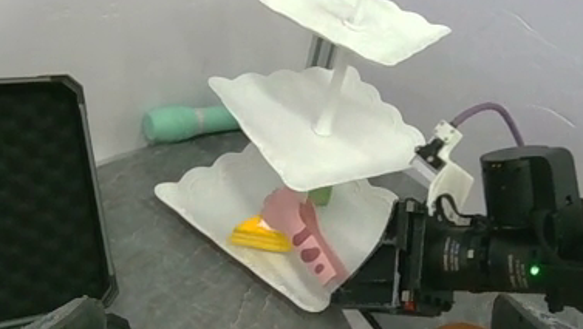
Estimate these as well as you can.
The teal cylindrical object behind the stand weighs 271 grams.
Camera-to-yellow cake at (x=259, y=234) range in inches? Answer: about 28.3 inches
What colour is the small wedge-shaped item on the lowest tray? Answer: The wedge-shaped item is yellow.
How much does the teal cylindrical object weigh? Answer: 271 grams
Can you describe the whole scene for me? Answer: A white tiered stand with scalloped edges sits on a dark grey surface, with a few small items on its bottom tray. A black robotic arm or gripper reaches in from the right, and a teal cylindrical object lies behind the stand. A black open case or panel stands on the left, in front of a pale wall.
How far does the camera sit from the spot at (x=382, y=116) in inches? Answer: about 29.7 inches
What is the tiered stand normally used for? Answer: It is normally used for displaying and serving food such as cakes and pastries.
